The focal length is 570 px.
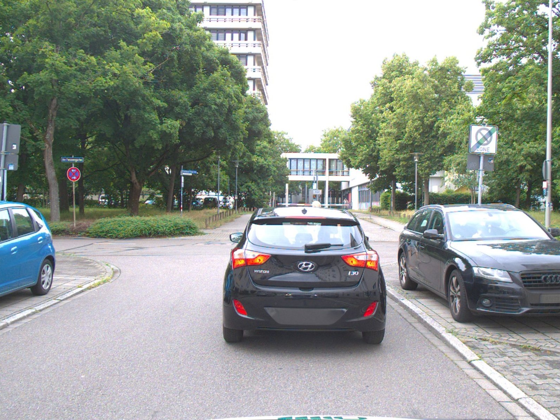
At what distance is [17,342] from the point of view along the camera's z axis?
21.7ft

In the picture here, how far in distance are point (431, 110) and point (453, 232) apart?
123 ft

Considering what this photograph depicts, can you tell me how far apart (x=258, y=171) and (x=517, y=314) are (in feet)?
175

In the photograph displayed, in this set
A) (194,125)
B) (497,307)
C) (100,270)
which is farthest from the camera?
(194,125)

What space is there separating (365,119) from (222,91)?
22.8 meters

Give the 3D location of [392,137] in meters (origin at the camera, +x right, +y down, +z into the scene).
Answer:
(8.82, -5.42, 44.17)

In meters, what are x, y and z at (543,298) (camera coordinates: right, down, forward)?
(2.99, 0.96, 6.36)

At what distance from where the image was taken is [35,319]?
7.98m

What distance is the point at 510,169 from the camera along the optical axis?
42.5 meters

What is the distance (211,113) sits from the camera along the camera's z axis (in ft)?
96.8

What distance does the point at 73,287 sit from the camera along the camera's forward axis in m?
10.6

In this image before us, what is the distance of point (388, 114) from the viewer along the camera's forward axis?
4442 cm

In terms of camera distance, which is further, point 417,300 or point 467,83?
point 467,83

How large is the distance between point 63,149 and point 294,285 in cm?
2774

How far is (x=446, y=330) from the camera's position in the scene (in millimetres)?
6712

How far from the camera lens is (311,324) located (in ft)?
18.4

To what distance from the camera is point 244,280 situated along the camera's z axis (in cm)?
565

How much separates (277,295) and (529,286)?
296cm

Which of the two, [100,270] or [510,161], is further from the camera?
[510,161]

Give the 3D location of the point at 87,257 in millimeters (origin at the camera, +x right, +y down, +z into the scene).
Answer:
(-5557, 1295, 16446)

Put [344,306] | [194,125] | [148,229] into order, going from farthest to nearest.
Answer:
[194,125] → [148,229] → [344,306]

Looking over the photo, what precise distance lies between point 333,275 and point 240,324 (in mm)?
1063
